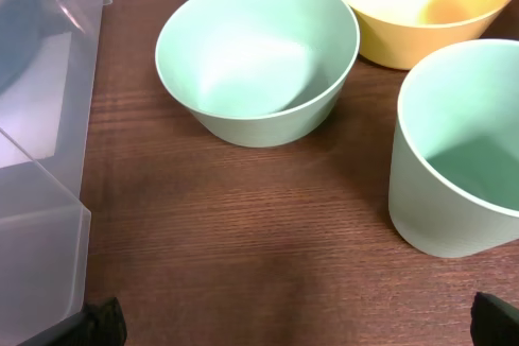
How far in front of the tool tip does the green cup @ <512, 159> sit along the tool axis, ignoring sideways offset?
0.086 meters

Up or down, and how much, to bring the fingers in line with the green cup @ <512, 159> in the wrist camera picture?
up by 0.015 meters

Which direction, left or right, aligns the end effector with the green cup @ <512, 159>?
right

